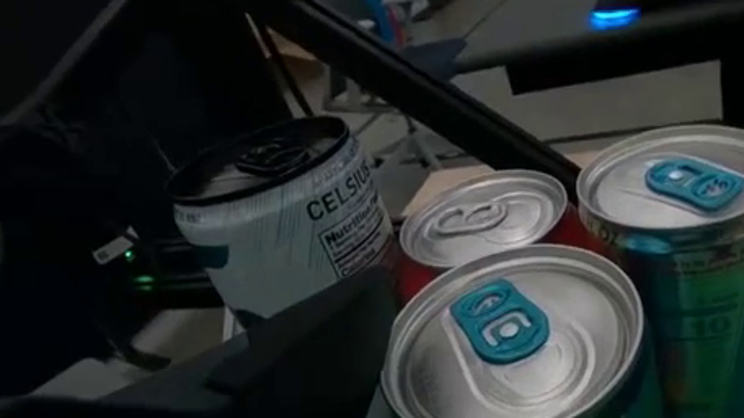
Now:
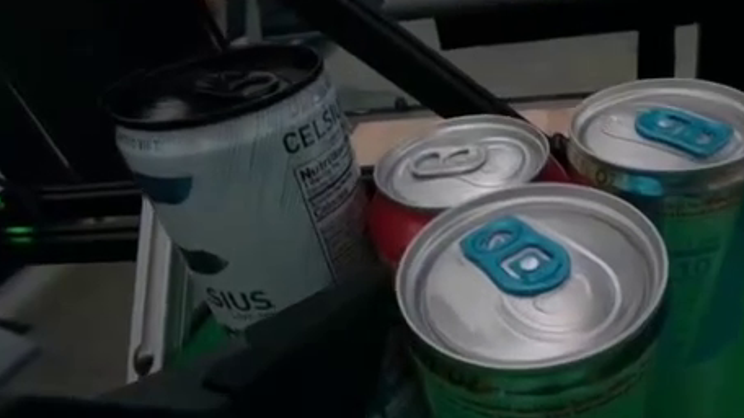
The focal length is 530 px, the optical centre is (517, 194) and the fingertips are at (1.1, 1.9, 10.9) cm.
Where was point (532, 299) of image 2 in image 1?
[508, 367]
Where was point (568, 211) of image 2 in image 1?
[561, 272]
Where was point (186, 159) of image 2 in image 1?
[224, 229]
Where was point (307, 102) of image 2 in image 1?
[331, 170]
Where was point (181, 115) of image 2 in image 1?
[229, 188]
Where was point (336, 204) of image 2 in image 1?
[364, 264]
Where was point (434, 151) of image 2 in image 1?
[459, 208]
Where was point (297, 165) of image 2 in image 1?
[322, 230]
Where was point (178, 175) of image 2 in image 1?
[218, 244]
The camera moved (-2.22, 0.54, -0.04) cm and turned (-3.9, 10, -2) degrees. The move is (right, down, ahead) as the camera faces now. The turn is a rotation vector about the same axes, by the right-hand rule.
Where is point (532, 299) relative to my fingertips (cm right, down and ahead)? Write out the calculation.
Match in image 1: (508, 367)
Lens distortion: small
Corrected for the turn = (508, 367) rotated by (3.9, -10, 2) degrees = (410, 329)
Disparity in x = 410 - 532 = -122 px
Pixels from centre = 410 - 517 = -107 px
Depth = (focal length * move right - pixels from centre * move ahead) / disparity = (530 * (-2.22) - (-107) * (-0.04)) / (-122) = (-1176.6 - 4.28) / (-122) = -1180.88 / (-122) = 9.7 cm
Right of the camera = (x - centre x) * depth / focal length = (532 - 517) * 9.7 / 530 = 0.3 cm
Down from the camera = (y - centre y) * depth / focal length = (299 - 194) * 9.7 / 530 = 1.9 cm
From the fingertips = (right, down, depth) - fingertips = (0.3, 1.9, 9.7) - (1.1, 1.9, 10.9) = (-0.8, 0.0, -1.2) cm
Would the fingertips close on that exact spot? yes
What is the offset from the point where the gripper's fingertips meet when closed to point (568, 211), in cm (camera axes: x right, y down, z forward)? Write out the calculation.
Match in image 1: (561, 272)
Lens distortion: small
Corrected for the turn = (561, 272) rotated by (3.9, -10, 2) degrees = (466, 235)
Disparity in x = 466 - 568 = -102 px
Pixels from centre = 466 - 517 = -51 px
Depth = (focal length * move right - pixels from centre * move ahead) / disparity = (530 * (-2.22) - (-51) * (-0.04)) / (-102) = (-1176.6 - 2.04) / (-102) = -1178.64 / (-102) = 11.6 cm
Right of the camera = (x - centre x) * depth / focal length = (568 - 517) * 11.6 / 530 = 1.1 cm
Down from the camera = (y - centre y) * depth / focal length = (211 - 194) * 11.6 / 530 = 0.4 cm
From the fingertips = (right, down, depth) - fingertips = (1.1, 0.4, 11.6) - (1.1, 1.9, 10.9) = (0.0, -1.5, 0.7) cm
Would the fingertips close on that exact spot? maybe
